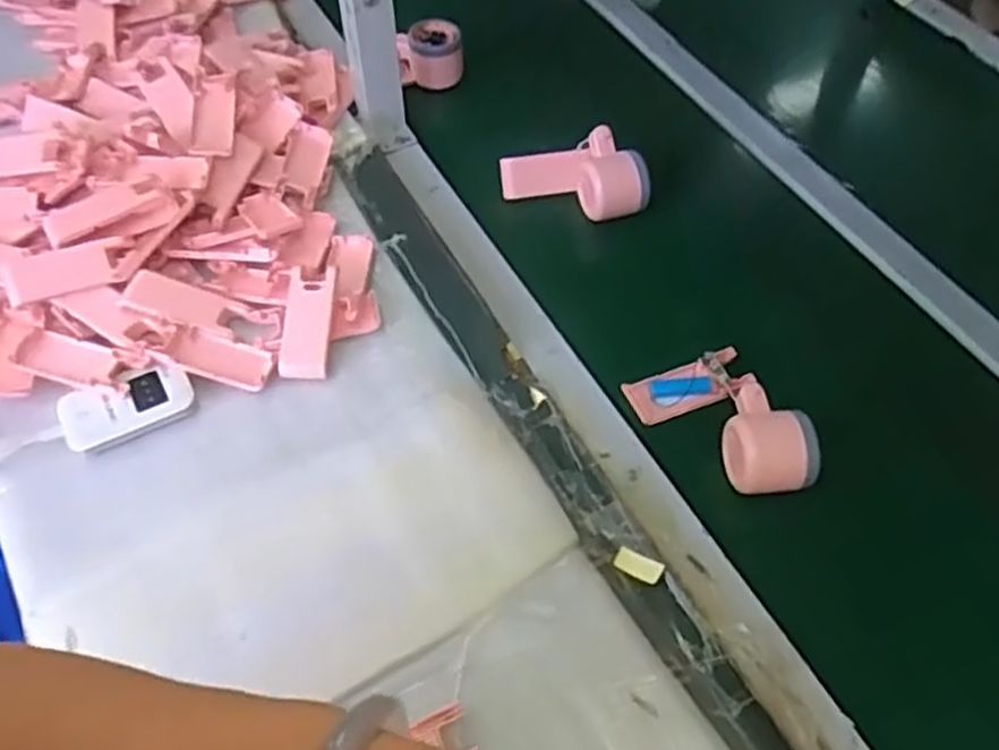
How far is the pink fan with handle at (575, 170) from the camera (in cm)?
78.3
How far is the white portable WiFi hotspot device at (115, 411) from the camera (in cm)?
64.5
